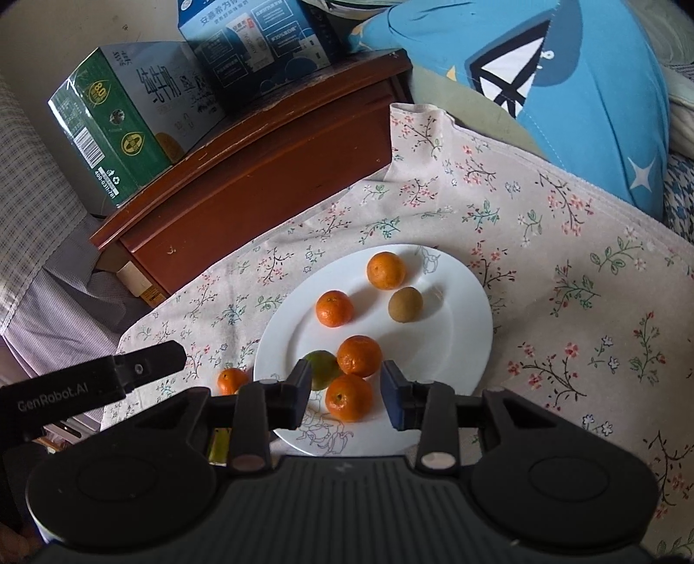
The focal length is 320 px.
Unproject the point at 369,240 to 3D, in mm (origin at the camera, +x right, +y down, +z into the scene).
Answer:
(30, -56, 352)

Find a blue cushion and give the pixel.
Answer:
(577, 91)

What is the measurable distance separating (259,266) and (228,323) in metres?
0.09

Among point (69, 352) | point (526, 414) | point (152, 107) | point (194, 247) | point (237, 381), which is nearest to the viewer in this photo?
point (526, 414)

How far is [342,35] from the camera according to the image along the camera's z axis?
459 millimetres

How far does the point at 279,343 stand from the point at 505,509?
270 millimetres

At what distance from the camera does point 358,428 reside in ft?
0.68

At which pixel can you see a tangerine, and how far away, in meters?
[349, 397], 0.206 meters

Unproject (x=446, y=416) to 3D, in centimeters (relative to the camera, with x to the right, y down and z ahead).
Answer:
(2.6, 3.1, 7.4)

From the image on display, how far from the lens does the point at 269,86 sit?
50.4 cm

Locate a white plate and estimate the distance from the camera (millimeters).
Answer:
(459, 343), 221 millimeters

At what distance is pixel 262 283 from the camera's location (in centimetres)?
39.0

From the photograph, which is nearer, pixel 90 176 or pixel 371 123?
pixel 371 123

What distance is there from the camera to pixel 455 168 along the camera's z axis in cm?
32.4

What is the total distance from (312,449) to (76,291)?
596 mm

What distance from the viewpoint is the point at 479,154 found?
259 mm

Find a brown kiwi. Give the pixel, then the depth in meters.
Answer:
(404, 305), 0.255 meters

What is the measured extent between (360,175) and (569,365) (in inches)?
13.68

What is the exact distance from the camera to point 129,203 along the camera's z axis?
34.5 cm

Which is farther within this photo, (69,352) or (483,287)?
(69,352)

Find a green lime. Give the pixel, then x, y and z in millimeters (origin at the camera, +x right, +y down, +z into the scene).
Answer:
(322, 369), at (-15, 58, 238)

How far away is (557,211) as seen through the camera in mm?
202
